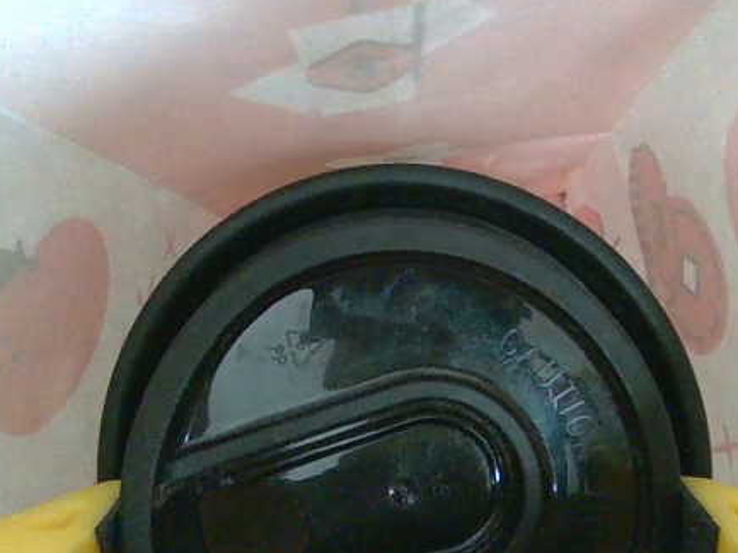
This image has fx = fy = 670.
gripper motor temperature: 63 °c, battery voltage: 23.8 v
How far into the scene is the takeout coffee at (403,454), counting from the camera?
3.4 in
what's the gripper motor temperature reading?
63 °c
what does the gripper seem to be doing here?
handling a lidded cup
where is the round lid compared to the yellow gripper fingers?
between the two fingers
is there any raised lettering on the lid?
yes, there's raised lettering on it.
